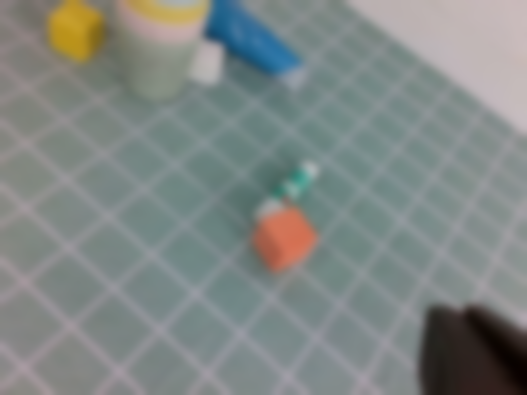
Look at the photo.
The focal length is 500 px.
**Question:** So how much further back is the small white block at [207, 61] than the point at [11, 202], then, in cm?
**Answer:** 10.8 centimetres.

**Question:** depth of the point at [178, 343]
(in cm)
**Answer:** 37.9 centimetres.

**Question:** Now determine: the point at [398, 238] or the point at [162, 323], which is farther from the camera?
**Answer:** The point at [398, 238].

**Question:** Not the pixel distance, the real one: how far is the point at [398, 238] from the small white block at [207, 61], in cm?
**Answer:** 26.3 centimetres.

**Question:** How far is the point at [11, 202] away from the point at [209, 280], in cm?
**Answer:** 17.0 centimetres.

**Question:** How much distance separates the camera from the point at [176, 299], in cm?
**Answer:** 39.7 centimetres.

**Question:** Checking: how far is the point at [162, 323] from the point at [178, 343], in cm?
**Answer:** 1.9 centimetres.

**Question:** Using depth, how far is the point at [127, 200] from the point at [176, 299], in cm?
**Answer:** 9.7 centimetres.

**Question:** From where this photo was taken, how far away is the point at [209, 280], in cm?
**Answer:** 41.2 centimetres.

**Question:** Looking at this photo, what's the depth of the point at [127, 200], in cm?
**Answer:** 42.9 centimetres.

